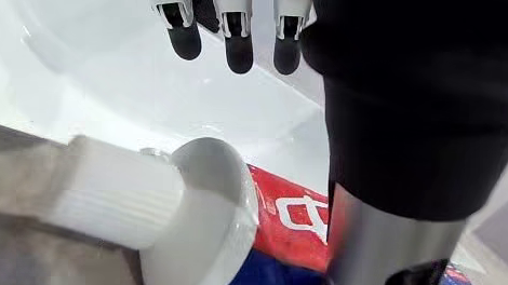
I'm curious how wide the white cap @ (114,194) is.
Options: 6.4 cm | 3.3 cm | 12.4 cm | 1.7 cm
3.3 cm
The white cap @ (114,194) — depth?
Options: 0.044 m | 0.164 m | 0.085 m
0.085 m
